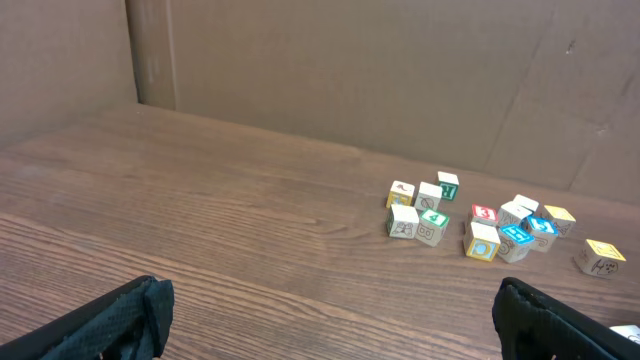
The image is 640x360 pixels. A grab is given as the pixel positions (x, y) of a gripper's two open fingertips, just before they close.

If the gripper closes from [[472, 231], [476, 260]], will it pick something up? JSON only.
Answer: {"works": true}

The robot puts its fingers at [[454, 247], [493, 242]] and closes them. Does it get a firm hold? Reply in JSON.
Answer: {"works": false, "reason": "blocked"}

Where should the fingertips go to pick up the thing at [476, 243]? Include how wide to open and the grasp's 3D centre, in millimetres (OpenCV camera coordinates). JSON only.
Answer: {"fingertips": [[458, 226], [477, 264]], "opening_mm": 69, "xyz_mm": [177, 77, 392]}

